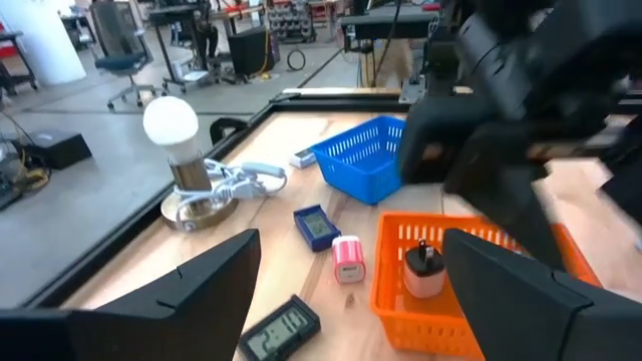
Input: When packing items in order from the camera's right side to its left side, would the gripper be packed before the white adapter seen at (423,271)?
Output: no
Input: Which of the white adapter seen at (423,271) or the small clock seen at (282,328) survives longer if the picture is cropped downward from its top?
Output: the small clock
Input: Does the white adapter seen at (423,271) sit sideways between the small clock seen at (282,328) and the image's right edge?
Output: yes
